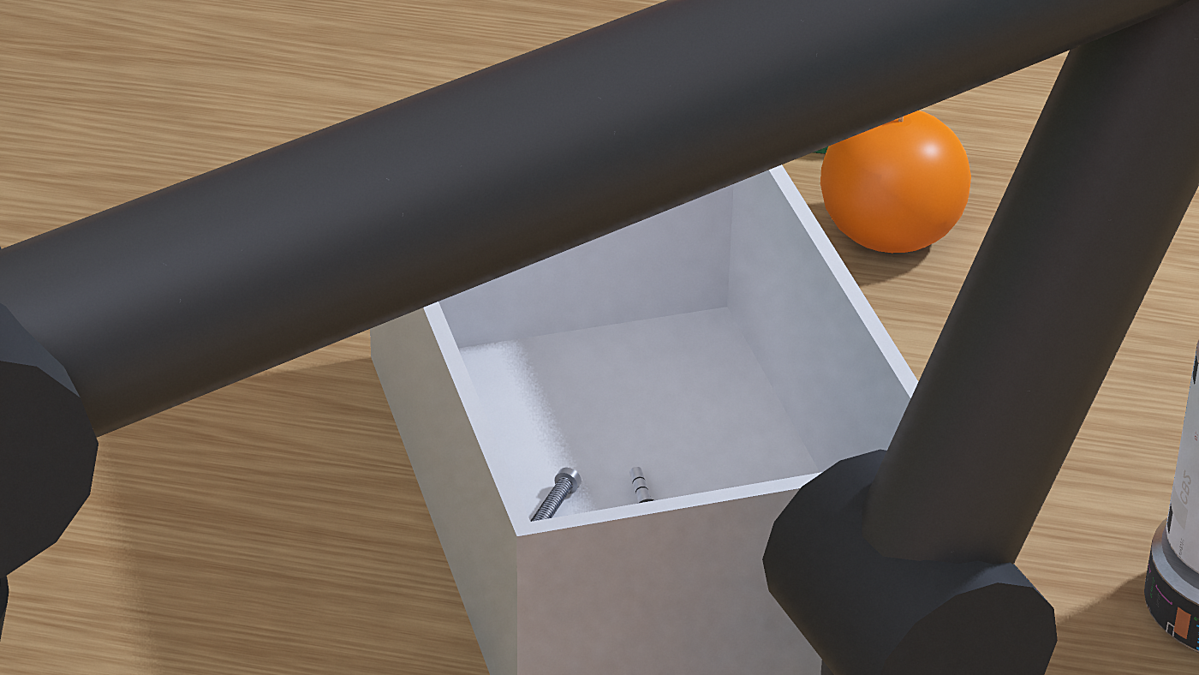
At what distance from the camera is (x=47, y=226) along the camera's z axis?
1.577 metres

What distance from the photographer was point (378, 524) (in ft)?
4.501

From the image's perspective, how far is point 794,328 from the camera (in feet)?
4.628

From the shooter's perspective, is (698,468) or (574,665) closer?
(574,665)

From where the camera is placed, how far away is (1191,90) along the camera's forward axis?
98.9 centimetres

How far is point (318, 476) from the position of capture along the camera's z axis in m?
1.401

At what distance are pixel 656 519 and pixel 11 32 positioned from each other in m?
0.726

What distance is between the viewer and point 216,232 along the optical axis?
2.779 ft

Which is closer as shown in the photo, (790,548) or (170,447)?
(790,548)

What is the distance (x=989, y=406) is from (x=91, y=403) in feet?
1.179

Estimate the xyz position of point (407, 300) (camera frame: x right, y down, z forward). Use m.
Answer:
(-0.059, -0.011, 0.876)

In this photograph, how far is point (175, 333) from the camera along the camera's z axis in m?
0.841

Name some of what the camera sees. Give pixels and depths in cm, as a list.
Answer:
- bolt [558,492]: 137.4 cm

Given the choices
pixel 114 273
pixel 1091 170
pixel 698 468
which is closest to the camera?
pixel 114 273

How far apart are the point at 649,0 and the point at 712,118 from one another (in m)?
0.914

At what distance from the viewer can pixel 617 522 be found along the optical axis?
3.906 ft

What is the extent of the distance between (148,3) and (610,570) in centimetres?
71.4

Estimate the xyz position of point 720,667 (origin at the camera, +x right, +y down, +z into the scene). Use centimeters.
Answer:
(5.3, 14.5, 125.6)
